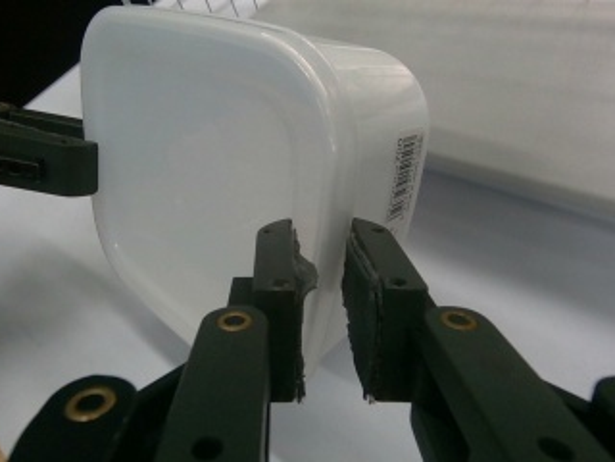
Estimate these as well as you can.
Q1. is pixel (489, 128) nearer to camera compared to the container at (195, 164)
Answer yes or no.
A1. no

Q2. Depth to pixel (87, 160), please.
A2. roughly 16.4 cm

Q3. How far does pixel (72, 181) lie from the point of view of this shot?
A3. roughly 16.2 cm

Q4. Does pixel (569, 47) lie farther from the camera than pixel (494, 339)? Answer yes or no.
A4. yes

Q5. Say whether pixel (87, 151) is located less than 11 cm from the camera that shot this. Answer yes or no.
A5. no

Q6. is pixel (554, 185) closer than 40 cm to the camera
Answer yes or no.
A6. yes

